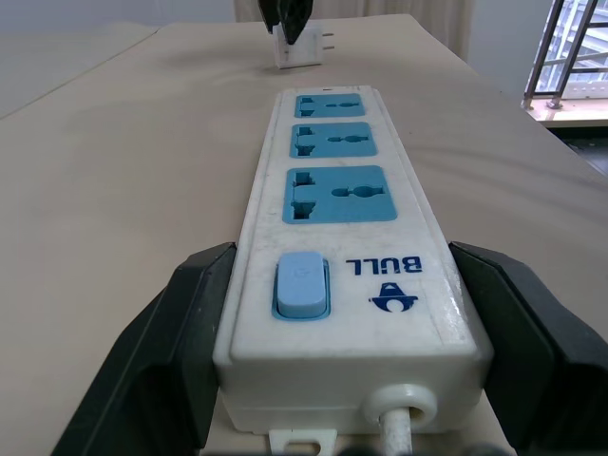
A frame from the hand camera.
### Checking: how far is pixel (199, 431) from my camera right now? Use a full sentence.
From the lens, pixel (199, 431) is about 0.066 m away.

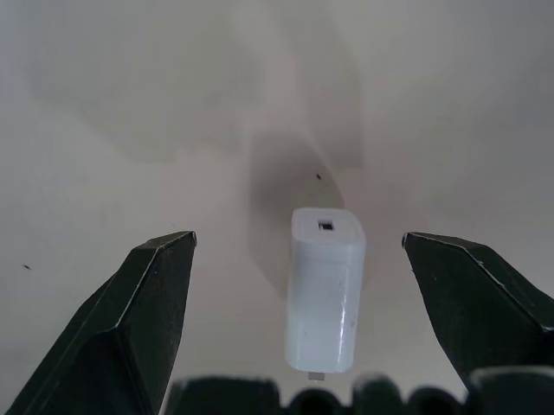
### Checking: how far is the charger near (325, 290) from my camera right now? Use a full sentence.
From the lens, the charger near (325, 290) is about 0.108 m away.

